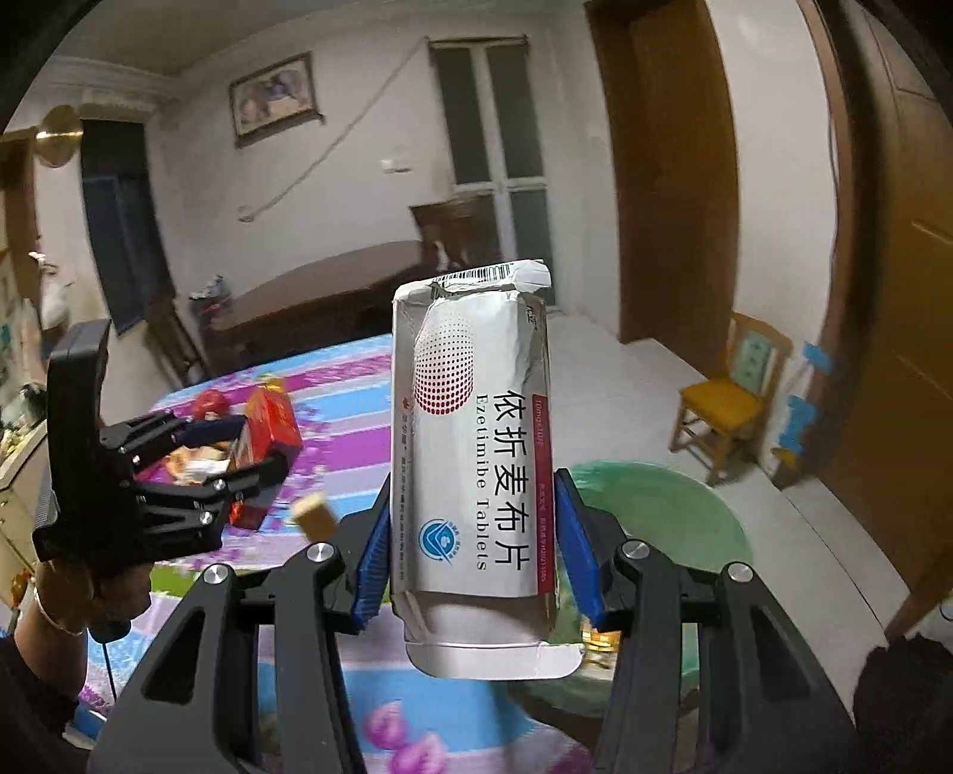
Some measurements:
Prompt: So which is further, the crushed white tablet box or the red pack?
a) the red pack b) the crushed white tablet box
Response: a)

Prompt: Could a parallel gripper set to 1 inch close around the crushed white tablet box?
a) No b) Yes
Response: a)

